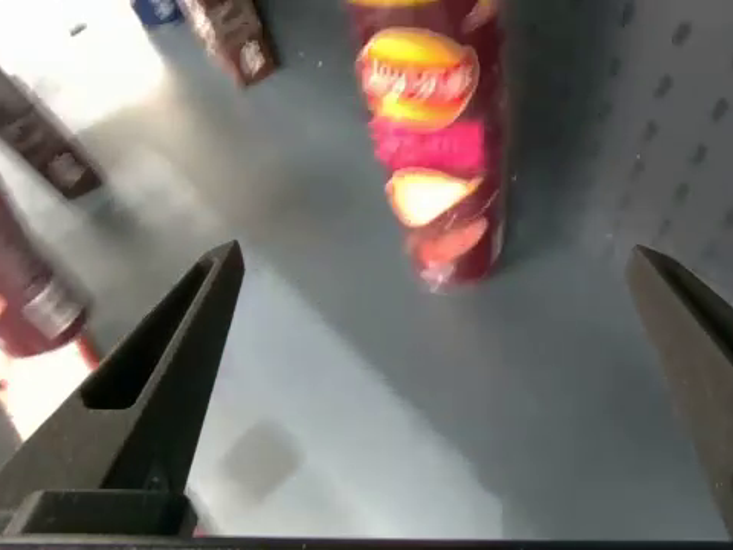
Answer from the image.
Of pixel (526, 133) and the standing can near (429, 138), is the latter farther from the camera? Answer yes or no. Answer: no
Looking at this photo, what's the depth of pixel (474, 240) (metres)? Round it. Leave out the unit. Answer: 0.29
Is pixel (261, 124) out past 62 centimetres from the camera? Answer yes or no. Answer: no
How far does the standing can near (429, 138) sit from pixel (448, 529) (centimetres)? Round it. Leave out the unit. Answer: 21
